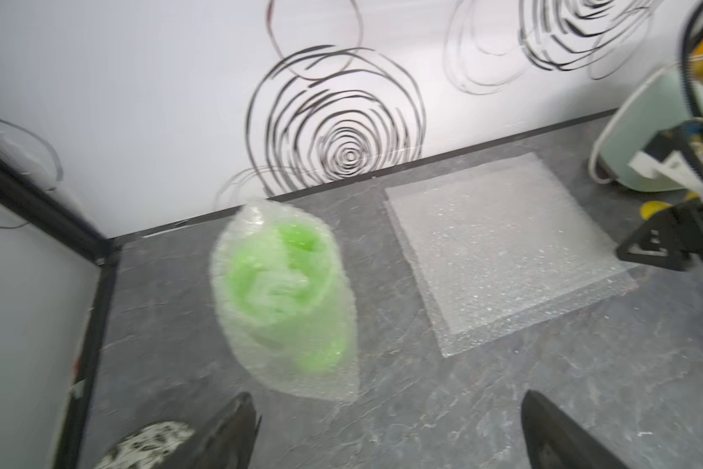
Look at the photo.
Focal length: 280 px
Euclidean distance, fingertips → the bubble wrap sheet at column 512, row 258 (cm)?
~36.8 centimetres
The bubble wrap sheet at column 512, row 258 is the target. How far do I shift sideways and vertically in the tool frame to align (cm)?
right: 18.3 centimetres, down: 12.1 centimetres
